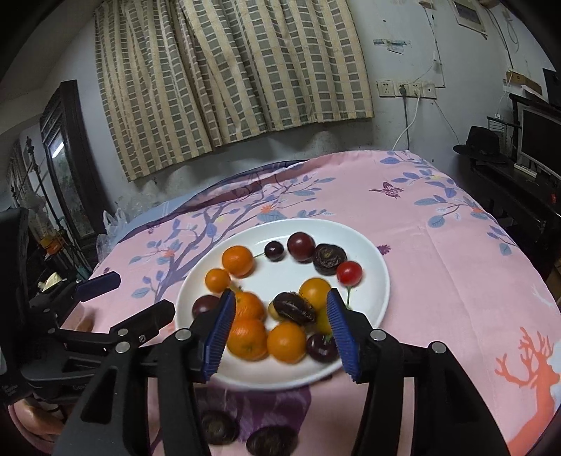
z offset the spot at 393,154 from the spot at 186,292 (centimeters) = 26.2
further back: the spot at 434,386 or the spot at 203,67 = spot at 203,67
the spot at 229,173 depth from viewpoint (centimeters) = 111.7
